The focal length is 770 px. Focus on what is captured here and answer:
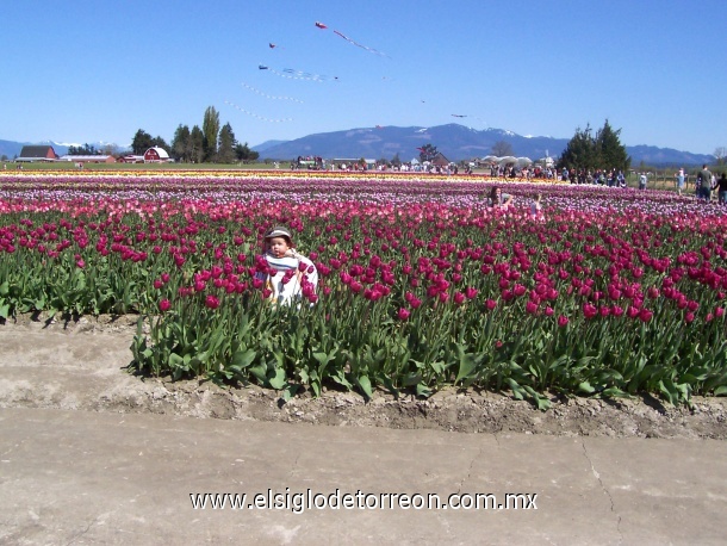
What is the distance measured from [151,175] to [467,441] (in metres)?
33.7

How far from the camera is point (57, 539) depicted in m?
3.14

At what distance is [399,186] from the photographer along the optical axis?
29.4 metres

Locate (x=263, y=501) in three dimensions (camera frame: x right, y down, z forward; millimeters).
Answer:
(-453, 1039, 3512)

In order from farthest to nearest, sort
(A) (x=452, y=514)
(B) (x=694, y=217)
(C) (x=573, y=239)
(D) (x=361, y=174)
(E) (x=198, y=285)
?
(D) (x=361, y=174), (B) (x=694, y=217), (C) (x=573, y=239), (E) (x=198, y=285), (A) (x=452, y=514)

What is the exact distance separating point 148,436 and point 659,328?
10.9ft

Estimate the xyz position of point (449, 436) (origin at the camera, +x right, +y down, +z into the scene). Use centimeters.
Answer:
(50, 94, 442)

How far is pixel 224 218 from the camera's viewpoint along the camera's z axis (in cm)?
1082

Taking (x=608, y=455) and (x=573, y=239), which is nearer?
(x=608, y=455)

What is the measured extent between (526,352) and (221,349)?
1.92 m

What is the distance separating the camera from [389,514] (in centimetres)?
344

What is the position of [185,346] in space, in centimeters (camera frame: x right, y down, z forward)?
(-112, 46, 484)

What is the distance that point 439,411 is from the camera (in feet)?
15.0

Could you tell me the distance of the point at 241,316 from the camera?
5.06m

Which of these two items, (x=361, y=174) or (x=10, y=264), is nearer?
(x=10, y=264)

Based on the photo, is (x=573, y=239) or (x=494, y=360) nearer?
(x=494, y=360)

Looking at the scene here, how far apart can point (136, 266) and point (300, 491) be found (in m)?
3.85

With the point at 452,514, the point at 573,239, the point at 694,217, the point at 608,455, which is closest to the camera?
the point at 452,514

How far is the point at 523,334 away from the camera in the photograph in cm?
491

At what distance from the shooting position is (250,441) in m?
4.21

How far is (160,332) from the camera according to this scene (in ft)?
16.7

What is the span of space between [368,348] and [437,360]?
20.2 inches

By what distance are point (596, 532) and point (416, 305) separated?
1.98m
